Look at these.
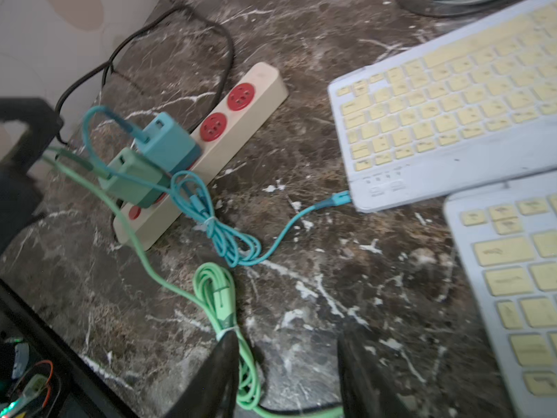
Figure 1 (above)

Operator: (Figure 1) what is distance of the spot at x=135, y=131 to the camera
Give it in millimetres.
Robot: Approx. 204 millimeters
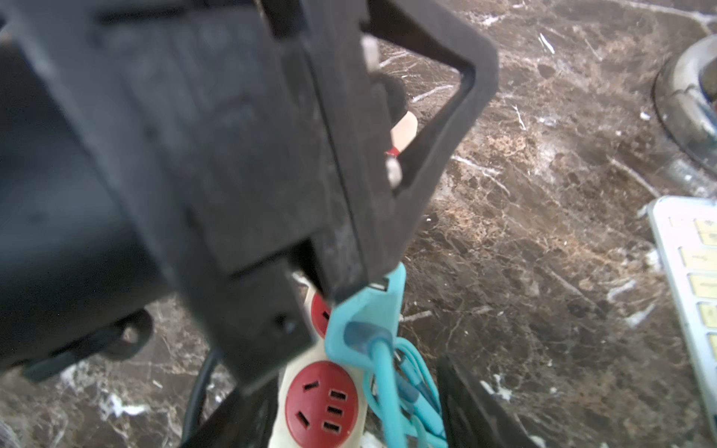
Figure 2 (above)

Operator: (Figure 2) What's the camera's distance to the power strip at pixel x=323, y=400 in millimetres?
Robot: Approx. 125 millimeters
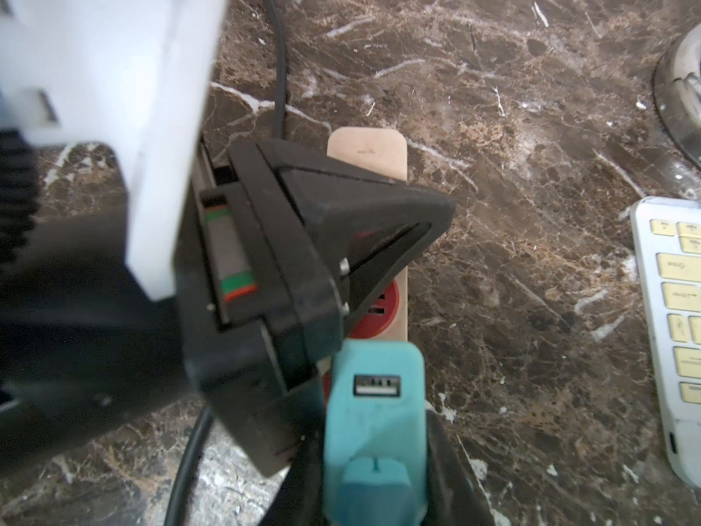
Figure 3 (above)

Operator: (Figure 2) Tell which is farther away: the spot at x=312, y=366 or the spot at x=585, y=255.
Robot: The spot at x=585, y=255
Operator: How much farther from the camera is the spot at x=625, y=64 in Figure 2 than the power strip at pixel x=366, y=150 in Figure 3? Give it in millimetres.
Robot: 69 millimeters
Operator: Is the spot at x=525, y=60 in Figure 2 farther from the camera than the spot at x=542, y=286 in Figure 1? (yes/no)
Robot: Yes
